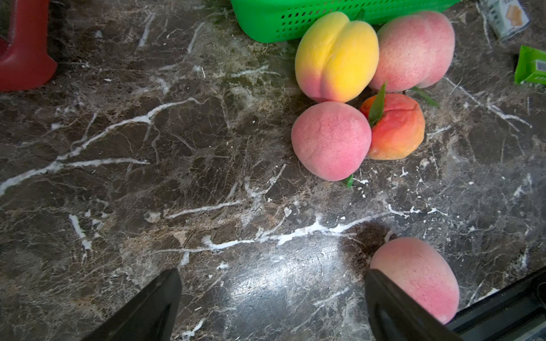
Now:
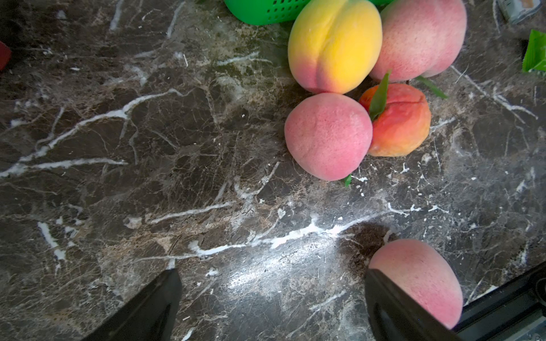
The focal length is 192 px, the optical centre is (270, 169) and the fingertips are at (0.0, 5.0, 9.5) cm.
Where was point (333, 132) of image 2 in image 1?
[335, 135]
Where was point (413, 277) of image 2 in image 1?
[411, 271]
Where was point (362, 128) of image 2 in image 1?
[361, 132]
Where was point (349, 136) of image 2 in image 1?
[350, 139]
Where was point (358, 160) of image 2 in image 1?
[358, 161]
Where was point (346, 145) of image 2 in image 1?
[347, 147]
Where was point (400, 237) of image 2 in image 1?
[401, 237]
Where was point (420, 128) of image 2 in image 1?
[415, 133]
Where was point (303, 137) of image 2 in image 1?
[308, 140]
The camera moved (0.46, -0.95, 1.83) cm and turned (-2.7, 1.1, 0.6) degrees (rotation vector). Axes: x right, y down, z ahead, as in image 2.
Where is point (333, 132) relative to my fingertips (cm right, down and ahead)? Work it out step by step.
Match in image 1: (335, 135)
Lens distortion: small
Without the rotation = (335, 135) rotated by (2.7, -1.1, -0.6) degrees = (331, 125)
Disparity in y = 125 - 132 = -7 px, too small to triangulate
Depth: about 15.4 cm
Right of the camera: about 5.0 cm
Down from the camera: about -2.8 cm
Offset = (right, down, depth) - fingertips = (5.0, -2.8, 15.4) - (0.0, 5.0, 9.5) = (5.0, -7.8, 5.9) cm
Between the fingers? no
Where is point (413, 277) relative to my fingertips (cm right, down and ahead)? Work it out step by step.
Match in image 1: (411, 271)
Lens distortion: small
Without the rotation = (411, 271) rotated by (2.7, -1.1, -0.6) degrees = (403, 257)
Disparity in y = 257 - 277 = -20 px
Pixels from centre = 257 - 169 = 88 px
Depth = (focal length * move down - pixels from centre * move ahead) / disparity = (192 * (-0.95) - 88 * 1.83) / (-20) = (-182.4 - 161.04) / (-20) = -343.44 / (-20) = 17.2 cm
Right of the camera: about 12.9 cm
Down from the camera: about 9.2 cm
Offset = (right, down, depth) - fingertips = (12.9, 9.2, 17.2) - (0.0, 5.0, 9.5) = (12.9, 4.2, 7.7) cm
Between the fingers? no
